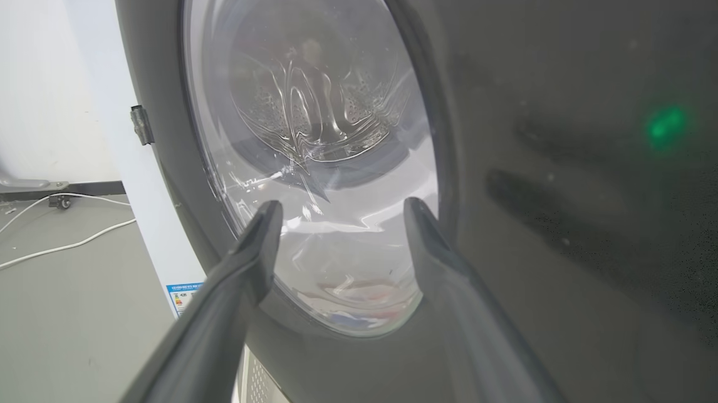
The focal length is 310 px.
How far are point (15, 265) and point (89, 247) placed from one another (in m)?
0.168

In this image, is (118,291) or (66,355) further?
(118,291)

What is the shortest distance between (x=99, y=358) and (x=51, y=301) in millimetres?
235

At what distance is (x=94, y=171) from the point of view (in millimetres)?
950

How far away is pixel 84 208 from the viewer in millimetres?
942

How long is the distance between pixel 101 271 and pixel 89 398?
1.097 feet

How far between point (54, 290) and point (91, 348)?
22.6 cm

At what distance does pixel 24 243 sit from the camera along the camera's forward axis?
0.796m

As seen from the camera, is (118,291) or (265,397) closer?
(265,397)

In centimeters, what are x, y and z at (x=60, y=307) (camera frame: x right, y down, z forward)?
(-65.2, 23.3, 64.5)

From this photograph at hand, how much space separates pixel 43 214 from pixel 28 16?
1.863ft

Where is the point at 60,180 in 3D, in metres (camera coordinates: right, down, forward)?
(-0.955, -0.066, 0.936)

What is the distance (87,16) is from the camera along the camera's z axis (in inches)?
12.07

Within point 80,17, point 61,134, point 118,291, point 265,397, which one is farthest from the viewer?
point 61,134

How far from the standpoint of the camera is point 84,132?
878 millimetres

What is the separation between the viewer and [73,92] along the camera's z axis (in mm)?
810

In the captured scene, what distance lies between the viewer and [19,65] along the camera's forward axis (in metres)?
0.738

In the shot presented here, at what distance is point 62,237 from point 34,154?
29.1 cm

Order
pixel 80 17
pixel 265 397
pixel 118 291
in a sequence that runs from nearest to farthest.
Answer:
pixel 80 17 < pixel 265 397 < pixel 118 291

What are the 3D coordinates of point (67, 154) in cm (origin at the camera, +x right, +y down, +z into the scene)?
(-89.8, -14.3, 90.0)

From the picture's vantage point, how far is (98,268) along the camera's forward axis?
2.437ft

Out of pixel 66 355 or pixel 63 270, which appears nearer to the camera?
pixel 66 355

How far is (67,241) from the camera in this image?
81.9 centimetres
